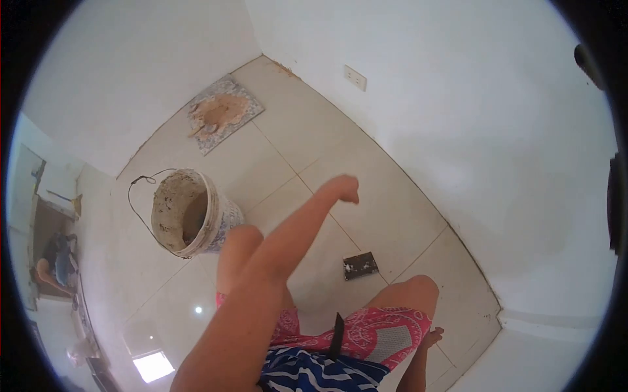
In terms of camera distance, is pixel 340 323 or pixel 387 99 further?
pixel 387 99

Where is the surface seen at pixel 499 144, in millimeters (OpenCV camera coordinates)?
(1010, -327, 725)

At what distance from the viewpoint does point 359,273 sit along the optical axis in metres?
0.73

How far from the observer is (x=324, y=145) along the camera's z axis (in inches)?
34.96

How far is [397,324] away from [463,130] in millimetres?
1007

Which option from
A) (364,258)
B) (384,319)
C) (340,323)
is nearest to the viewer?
(384,319)

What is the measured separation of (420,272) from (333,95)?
0.93 meters

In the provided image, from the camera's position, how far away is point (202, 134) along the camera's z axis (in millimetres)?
1005

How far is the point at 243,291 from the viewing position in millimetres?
244

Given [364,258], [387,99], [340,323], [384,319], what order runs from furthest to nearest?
[387,99] → [364,258] → [340,323] → [384,319]

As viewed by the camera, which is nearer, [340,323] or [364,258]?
[340,323]

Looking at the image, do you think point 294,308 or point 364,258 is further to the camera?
point 364,258

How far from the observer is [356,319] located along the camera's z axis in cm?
41.8

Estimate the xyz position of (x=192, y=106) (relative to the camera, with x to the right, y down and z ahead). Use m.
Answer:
(-0.870, -0.683, 1.101)

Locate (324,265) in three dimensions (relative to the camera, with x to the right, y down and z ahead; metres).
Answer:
(0.033, 0.243, 0.758)

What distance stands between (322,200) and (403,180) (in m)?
0.57

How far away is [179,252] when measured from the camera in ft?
1.67

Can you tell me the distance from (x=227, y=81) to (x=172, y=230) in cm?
108.7

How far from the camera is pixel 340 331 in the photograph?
38.1cm

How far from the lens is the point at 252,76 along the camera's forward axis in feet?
3.74

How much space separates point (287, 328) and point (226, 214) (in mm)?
427

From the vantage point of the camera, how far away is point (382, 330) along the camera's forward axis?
35.3 centimetres

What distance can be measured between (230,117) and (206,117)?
0.20 m
